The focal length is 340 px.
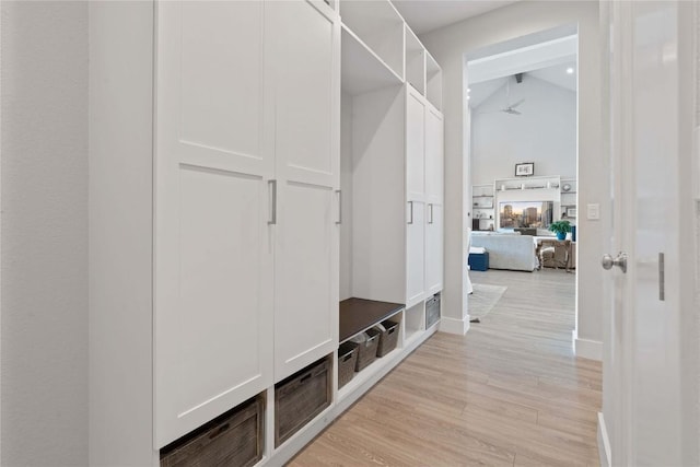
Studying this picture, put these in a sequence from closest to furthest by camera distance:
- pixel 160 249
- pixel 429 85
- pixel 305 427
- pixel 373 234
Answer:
pixel 160 249, pixel 305 427, pixel 373 234, pixel 429 85

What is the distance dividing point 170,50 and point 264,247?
2.34 ft

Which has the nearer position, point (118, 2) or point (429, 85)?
point (118, 2)

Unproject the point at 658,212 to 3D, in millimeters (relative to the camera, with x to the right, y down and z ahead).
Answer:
(618, -42, 689)

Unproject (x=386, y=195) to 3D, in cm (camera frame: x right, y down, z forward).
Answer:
(29, -30, 270)

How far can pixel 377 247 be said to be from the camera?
274 centimetres

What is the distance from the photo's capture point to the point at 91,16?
1.21m

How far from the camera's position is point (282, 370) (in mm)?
1461

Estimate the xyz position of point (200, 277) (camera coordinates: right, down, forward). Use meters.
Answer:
(-0.49, 0.14, 1.12)

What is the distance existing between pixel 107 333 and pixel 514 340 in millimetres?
3083

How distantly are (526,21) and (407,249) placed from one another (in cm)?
227

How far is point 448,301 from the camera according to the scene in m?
3.36

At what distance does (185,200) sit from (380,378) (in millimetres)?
1807

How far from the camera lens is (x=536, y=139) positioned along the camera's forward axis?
1013 centimetres

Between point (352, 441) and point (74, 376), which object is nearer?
point (74, 376)

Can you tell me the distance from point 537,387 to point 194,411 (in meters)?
2.09

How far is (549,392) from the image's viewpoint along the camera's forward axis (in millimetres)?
2172

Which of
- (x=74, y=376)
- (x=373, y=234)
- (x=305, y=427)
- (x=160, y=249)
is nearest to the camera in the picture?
(x=160, y=249)

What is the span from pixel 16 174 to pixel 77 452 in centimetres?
96

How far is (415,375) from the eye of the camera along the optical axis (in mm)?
2408

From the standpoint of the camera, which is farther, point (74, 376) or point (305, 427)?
point (305, 427)

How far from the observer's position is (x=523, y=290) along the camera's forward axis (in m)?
5.36

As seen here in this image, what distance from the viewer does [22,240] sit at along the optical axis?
1.07 metres
